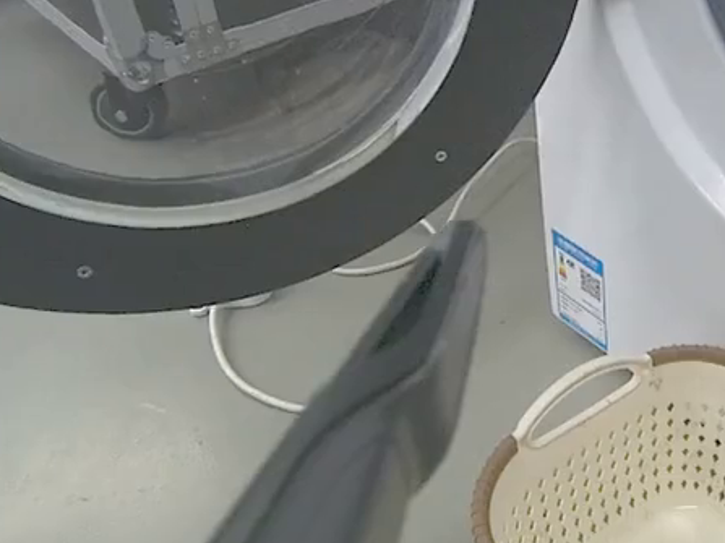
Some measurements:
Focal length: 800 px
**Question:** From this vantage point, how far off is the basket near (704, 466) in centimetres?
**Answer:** 60.1 cm.

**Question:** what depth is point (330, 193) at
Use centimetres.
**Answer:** 51.7 cm.

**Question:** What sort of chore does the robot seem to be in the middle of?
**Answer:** It seems to be doing laundry, working around a washing machine with an open door.

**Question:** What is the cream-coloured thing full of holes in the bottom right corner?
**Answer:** A plastic basket

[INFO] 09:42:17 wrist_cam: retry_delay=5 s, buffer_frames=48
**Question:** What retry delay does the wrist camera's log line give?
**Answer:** The log line gives a retry delay of 5 s.

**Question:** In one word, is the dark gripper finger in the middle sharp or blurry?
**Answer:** Blurry

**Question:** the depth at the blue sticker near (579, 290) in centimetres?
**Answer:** 72.3 cm.

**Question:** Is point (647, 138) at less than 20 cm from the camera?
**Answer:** No.

